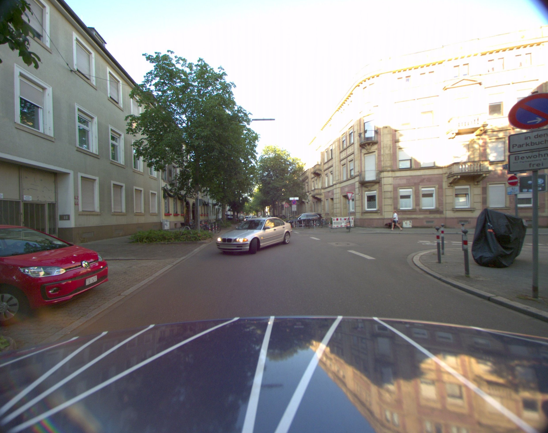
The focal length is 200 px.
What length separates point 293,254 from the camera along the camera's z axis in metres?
8.08

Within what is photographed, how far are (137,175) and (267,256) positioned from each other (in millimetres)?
14579

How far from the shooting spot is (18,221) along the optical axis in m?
8.42

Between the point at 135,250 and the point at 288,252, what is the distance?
747 cm

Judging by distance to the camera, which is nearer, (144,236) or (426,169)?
(144,236)

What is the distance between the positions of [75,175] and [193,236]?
22.3ft

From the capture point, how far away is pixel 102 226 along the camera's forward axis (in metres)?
12.3

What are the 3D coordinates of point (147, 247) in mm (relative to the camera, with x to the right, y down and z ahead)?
(-6681, 1662, 10551)

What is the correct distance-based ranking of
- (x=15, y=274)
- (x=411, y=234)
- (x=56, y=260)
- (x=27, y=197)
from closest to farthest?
1. (x=15, y=274)
2. (x=56, y=260)
3. (x=27, y=197)
4. (x=411, y=234)

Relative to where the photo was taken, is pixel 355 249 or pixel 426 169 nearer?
pixel 355 249

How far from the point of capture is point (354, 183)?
20.7 m

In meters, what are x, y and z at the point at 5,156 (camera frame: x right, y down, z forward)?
(-10.17, -2.26, 7.53)

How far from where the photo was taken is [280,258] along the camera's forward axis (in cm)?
740

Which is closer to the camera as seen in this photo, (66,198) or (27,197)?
(27,197)

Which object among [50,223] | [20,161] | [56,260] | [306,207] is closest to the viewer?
[56,260]

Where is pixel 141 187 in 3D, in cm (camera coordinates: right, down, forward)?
(-1115, -244, 1687)

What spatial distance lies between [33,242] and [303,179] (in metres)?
38.4

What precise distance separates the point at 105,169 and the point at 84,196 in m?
2.33

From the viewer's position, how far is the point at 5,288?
2847 mm

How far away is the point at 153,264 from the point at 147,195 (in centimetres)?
1308

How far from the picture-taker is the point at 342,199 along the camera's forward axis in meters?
23.6

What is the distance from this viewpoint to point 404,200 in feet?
58.3

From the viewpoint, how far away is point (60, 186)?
10109 millimetres
